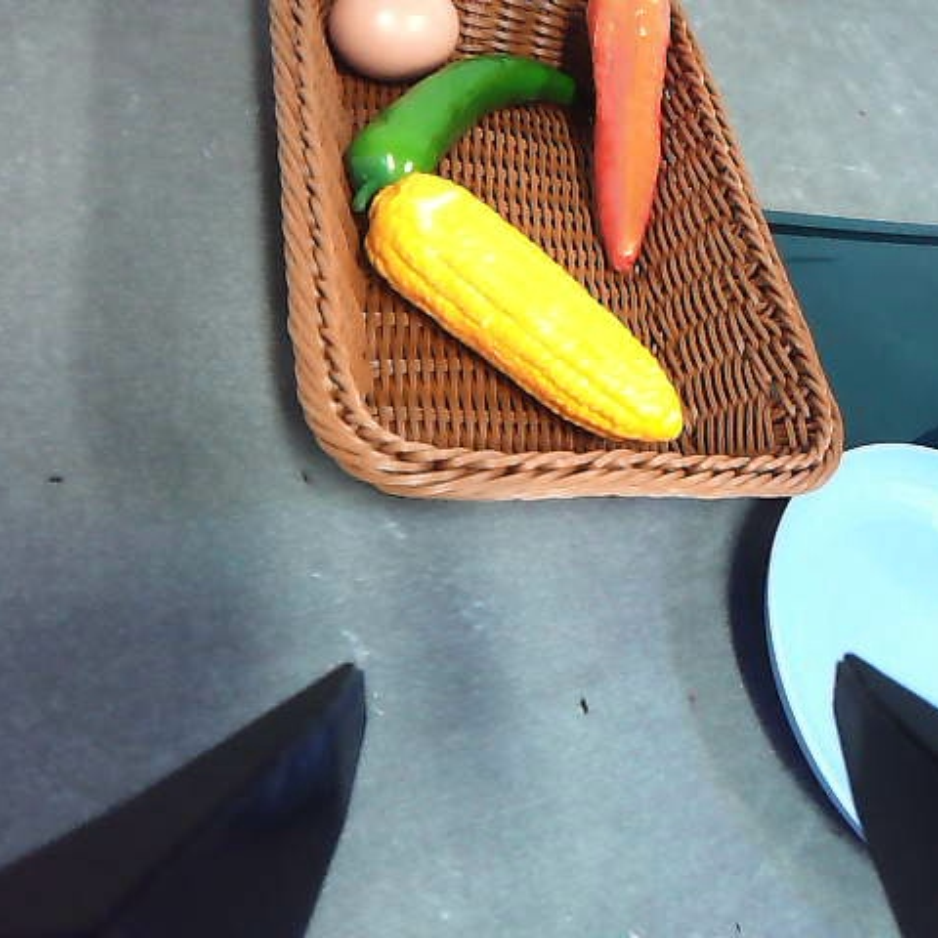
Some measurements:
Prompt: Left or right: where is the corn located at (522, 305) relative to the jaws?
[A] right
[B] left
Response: [B]

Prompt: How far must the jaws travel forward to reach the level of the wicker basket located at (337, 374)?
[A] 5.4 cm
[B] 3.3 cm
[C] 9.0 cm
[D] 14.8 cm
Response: [D]

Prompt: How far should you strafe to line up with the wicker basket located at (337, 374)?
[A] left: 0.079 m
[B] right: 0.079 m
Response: [A]

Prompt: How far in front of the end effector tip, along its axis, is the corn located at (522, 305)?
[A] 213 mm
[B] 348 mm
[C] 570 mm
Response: [A]

